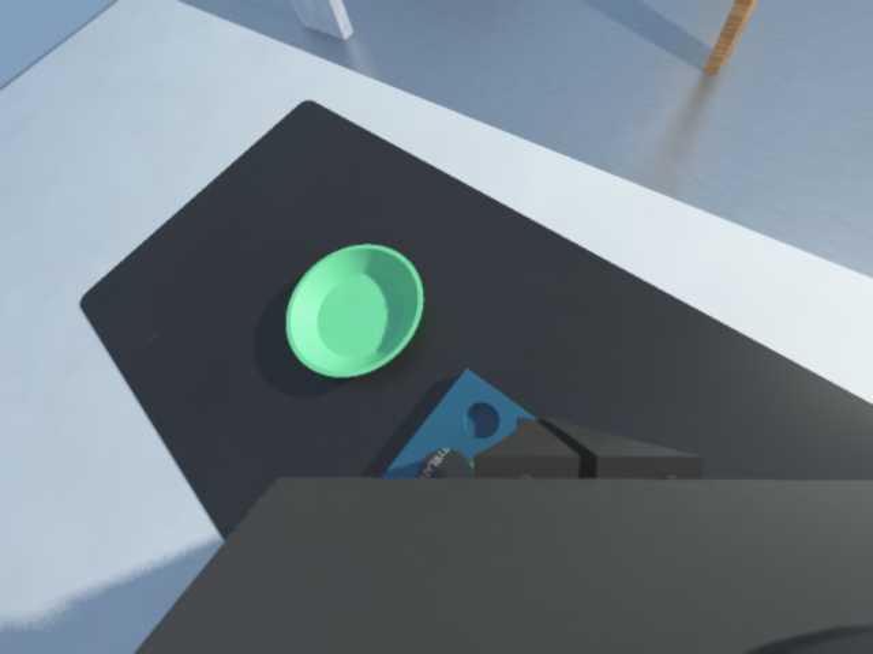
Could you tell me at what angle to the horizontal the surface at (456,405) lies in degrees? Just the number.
0
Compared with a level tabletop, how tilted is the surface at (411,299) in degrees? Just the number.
42
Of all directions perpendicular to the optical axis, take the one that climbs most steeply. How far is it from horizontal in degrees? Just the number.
25
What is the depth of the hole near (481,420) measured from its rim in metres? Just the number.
0.007
